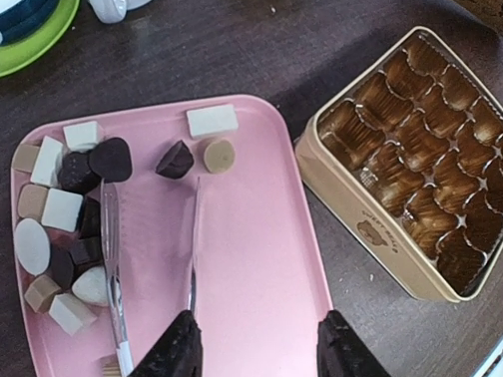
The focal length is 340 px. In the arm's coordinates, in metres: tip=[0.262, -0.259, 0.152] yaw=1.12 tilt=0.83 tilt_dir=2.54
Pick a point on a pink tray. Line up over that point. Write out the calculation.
Pink tray: pixel (263, 301)
Spot straight below the gripper: (226, 302)
Gap right in the picture ≈ 0.027 m
Gap up in the picture ≈ 0.001 m
Picture right, in the arm's axes = (cos(yaw), sin(yaw)) = (cos(1.12), sin(1.12)) = (0.436, 0.900)
Picture up, in the arm's axes = (-sin(yaw), cos(yaw)) = (-0.900, 0.436)
Move = gap right × picture right + gap up × picture up = 0.027 × (0.436, 0.900) + 0.001 × (-0.900, 0.436) = (0.011, 0.025) m
New position = tip + move = (0.262, -0.259) + (0.011, 0.025) = (0.273, -0.234) m
Length of the move = √(0.011² + 0.025²) = 0.027 m
Lined up before the move (within 0.02 m)? 0.027 ≥ 0.02, so no
